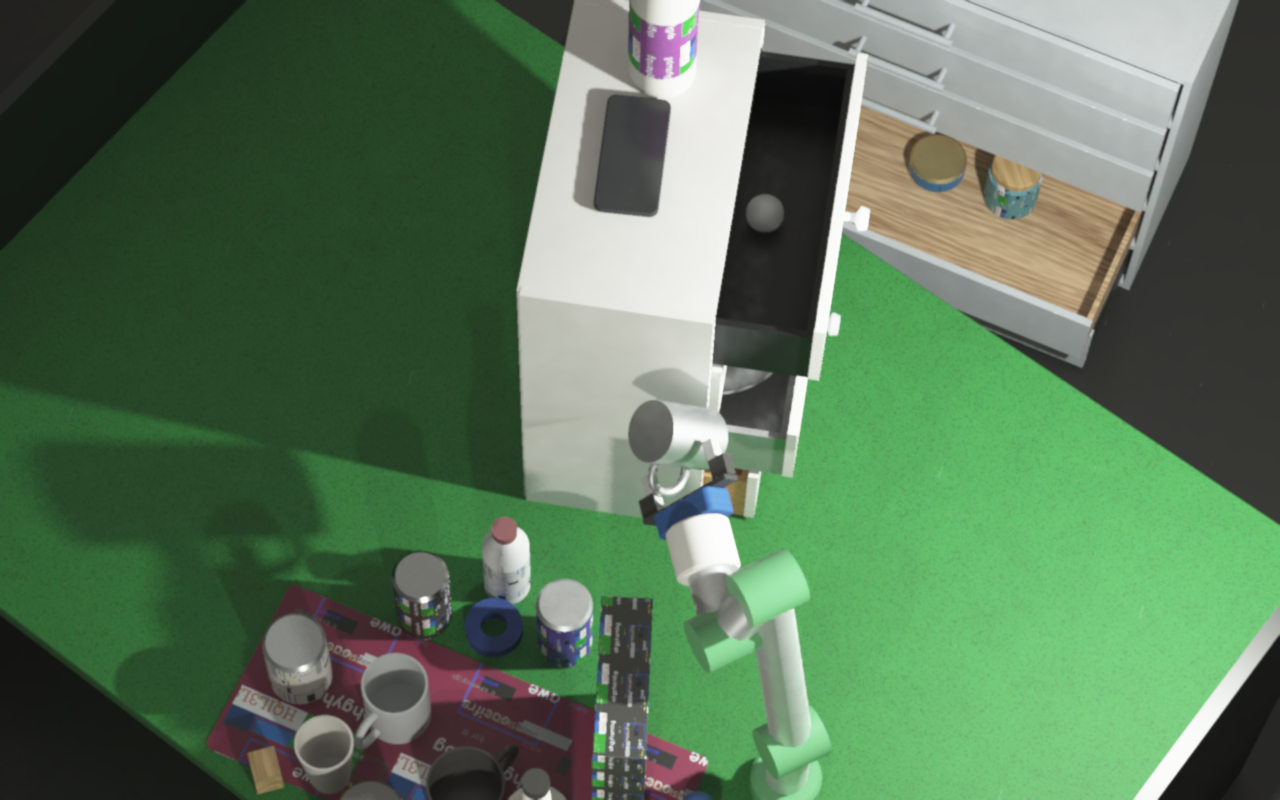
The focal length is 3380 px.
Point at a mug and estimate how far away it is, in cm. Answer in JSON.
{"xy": [470, 774], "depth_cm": 395.6}
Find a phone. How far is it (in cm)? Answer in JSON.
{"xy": [632, 156], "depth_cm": 371.2}
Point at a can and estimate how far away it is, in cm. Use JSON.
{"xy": [422, 595], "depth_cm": 392.7}
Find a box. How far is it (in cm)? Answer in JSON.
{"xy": [622, 698], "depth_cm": 369.1}
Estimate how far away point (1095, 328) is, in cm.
500.2
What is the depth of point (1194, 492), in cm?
413.8
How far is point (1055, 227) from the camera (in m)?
5.010
